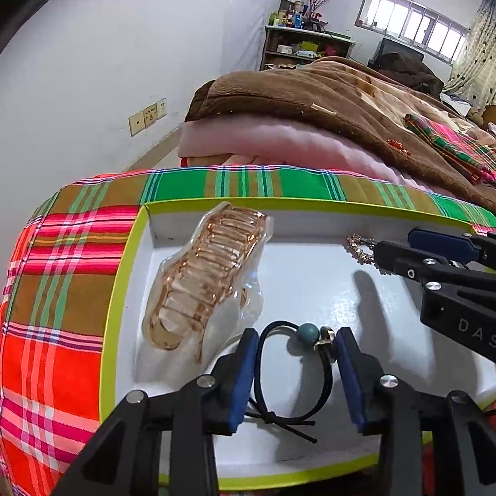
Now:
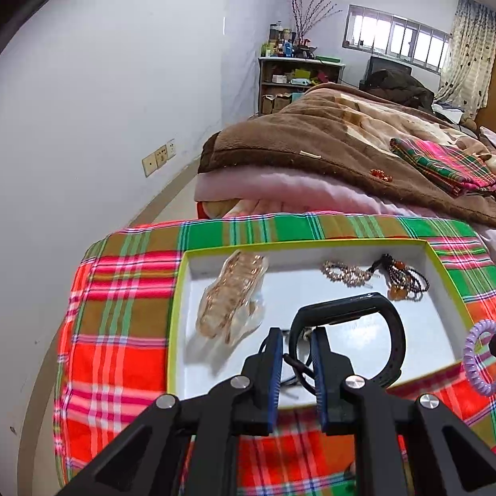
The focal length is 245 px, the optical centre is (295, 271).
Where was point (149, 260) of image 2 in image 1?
[101, 219]
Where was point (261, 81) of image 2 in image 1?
[266, 50]
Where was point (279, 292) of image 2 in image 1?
[286, 276]
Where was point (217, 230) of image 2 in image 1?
[198, 180]
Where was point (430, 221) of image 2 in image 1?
[461, 204]
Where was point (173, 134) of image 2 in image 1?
[165, 94]
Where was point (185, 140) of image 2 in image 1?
[178, 102]
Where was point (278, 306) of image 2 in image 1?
[283, 301]
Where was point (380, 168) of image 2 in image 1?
[397, 139]
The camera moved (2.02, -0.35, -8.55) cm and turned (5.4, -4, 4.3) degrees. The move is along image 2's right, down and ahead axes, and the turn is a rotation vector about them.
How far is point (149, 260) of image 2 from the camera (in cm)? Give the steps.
Match in image 1: (101, 219)
Lens distortion: too large to triangulate
Estimated depth ~ 24.9 cm
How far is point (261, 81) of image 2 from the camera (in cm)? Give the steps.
Match in image 1: (266, 50)
Lens distortion: too large to triangulate
Estimated depth ~ 168.4 cm
